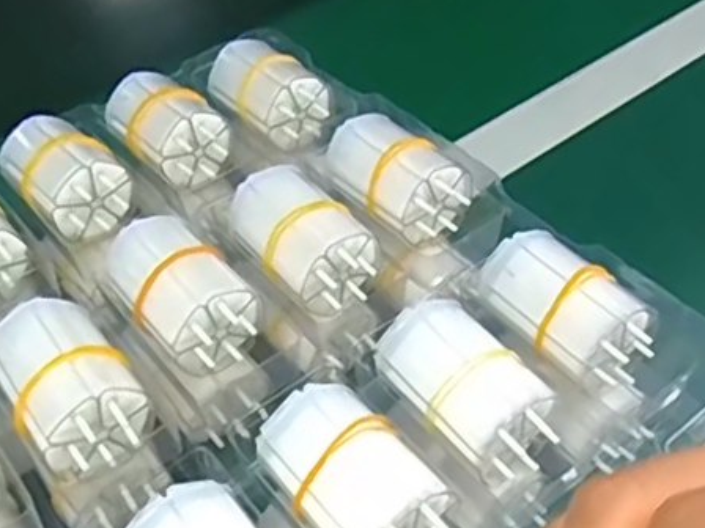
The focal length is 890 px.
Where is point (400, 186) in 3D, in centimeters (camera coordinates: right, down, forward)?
(1.9, -3.1, 35.7)

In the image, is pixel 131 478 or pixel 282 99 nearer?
pixel 131 478

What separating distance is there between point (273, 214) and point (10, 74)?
4.100ft

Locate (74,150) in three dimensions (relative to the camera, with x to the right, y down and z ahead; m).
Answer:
(-0.118, -0.048, 0.378)

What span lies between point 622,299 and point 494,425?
69 mm

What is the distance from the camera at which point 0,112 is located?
1444 mm

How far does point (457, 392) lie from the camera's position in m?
0.29

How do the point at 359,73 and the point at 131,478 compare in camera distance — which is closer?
the point at 131,478

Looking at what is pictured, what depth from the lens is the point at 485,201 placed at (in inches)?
14.62

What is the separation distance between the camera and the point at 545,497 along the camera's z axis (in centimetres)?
31.4

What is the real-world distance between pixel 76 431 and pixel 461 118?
1388 mm

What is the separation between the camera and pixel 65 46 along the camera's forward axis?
1500 mm

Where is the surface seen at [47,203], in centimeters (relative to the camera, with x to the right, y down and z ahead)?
(-12.7, -2.5, 37.1)

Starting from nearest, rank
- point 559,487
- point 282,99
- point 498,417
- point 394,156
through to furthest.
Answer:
point 498,417 < point 559,487 < point 394,156 < point 282,99

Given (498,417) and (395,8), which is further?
(395,8)

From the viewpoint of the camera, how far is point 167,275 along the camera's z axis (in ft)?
1.07

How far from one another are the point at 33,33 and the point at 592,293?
1.36 m

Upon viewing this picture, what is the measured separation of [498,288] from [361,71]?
4.326 ft

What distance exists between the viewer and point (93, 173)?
37.3 cm

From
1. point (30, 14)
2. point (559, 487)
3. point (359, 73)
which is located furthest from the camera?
point (359, 73)

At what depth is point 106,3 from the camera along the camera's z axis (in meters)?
1.52

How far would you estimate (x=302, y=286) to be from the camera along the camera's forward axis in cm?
33.3

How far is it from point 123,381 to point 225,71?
7.37 inches
